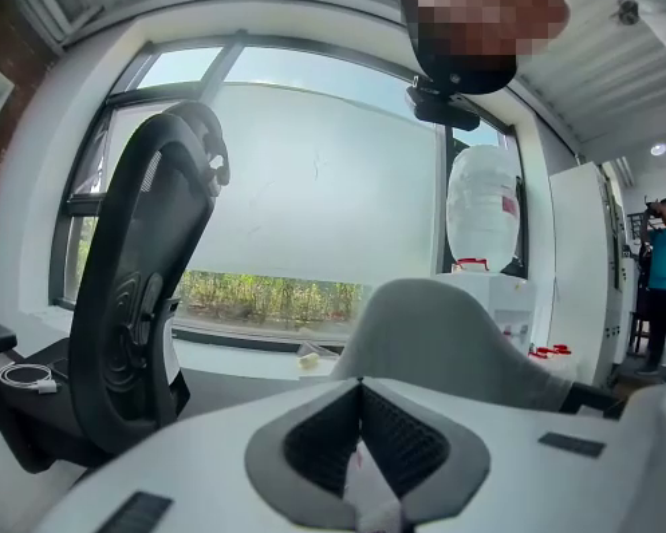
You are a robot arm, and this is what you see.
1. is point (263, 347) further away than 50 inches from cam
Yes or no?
no
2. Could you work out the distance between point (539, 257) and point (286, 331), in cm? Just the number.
194.9
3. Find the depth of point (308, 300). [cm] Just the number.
110.4
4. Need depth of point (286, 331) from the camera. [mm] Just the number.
1082
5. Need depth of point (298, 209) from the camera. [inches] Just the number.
42.9
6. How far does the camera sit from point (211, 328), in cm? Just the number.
96.2
